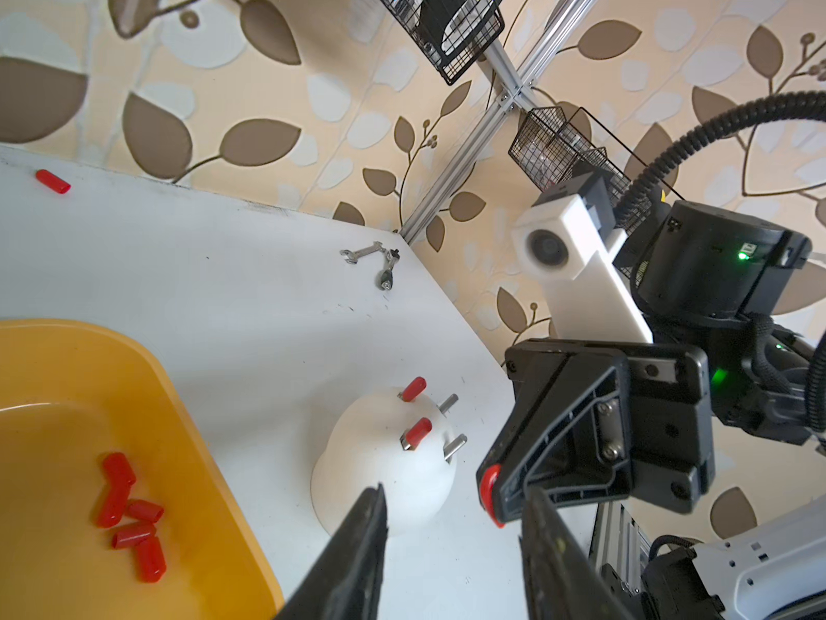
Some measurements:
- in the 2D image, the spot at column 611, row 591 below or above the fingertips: below
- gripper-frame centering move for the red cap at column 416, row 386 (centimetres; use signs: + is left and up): 3.3, -10.2
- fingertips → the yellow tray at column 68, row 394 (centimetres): 29.7
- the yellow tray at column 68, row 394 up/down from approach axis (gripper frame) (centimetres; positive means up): -6.7
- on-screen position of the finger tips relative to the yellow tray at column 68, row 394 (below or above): below
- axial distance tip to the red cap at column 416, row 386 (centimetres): 17.5
